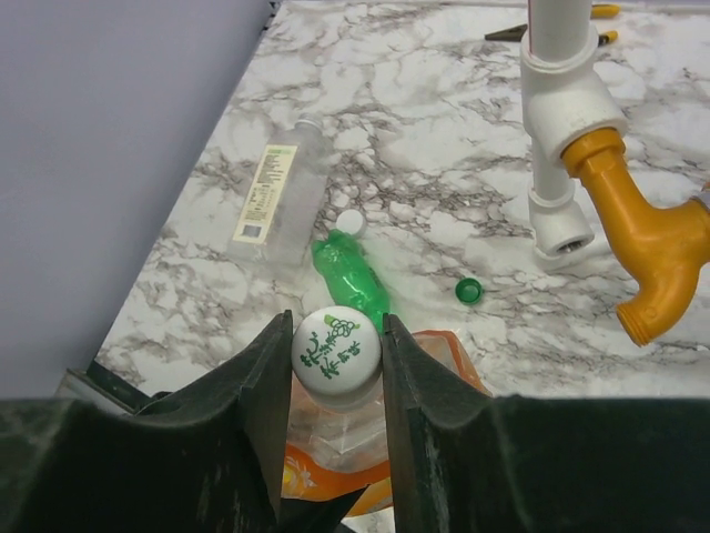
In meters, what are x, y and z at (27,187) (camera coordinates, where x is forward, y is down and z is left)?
(0.564, -0.108, 0.435)

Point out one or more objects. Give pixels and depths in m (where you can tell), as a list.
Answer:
- slim green bottle (350, 278): 0.506 m
- dark green cap (469, 291): 0.497 m
- white cap (336, 353): 0.130 m
- clear labelled bottle (277, 194)

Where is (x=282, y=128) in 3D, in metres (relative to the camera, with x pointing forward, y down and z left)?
(0.693, -0.225, 0.121)

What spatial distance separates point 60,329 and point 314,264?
1.391ft

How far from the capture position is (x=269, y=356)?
10.4 cm

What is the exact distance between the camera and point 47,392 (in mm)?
660

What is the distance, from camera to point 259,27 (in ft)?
2.708

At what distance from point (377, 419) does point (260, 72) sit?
2.399ft

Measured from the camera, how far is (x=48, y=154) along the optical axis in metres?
0.575

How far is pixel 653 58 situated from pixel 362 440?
0.592 m

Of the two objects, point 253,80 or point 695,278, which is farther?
point 253,80

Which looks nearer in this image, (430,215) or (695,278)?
(695,278)

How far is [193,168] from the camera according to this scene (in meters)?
0.736

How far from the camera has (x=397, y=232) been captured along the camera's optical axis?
564 mm

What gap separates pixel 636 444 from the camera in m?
0.032

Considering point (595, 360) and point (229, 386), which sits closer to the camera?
point (229, 386)

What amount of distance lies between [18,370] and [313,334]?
686 mm

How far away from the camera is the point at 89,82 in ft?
1.952
